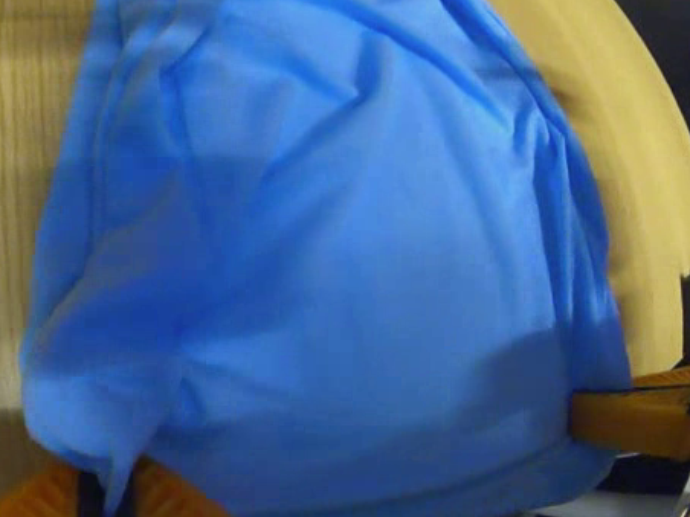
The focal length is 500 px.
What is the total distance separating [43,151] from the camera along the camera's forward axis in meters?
0.14

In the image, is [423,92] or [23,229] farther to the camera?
[423,92]

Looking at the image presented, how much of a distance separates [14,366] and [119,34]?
0.15 meters

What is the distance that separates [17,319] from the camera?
0.408 feet

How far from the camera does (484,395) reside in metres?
0.20

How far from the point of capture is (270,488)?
152 mm

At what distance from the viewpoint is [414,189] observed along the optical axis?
203 mm

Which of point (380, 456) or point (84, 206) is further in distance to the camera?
point (380, 456)

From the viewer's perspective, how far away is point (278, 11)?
19.2 centimetres

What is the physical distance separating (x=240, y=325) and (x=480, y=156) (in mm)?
144

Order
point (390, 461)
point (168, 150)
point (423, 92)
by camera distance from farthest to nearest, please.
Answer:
point (423, 92)
point (390, 461)
point (168, 150)

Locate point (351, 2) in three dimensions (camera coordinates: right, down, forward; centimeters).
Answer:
(1.8, -13.8, 21.4)

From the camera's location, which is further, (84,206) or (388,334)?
(388,334)

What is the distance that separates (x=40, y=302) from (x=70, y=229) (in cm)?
2.9

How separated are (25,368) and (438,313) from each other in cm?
15.4

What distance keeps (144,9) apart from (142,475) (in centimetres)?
19.1

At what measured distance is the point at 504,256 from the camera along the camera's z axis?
8.68 inches

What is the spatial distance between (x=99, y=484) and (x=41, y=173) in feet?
0.38

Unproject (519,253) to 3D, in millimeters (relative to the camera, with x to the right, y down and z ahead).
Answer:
(86, -2, 226)

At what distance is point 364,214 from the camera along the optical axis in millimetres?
186

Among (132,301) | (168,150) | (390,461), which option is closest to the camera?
(132,301)

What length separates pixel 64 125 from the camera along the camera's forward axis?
0.471 feet

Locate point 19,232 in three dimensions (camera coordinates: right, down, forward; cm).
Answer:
(-10.2, -1.0, 12.9)
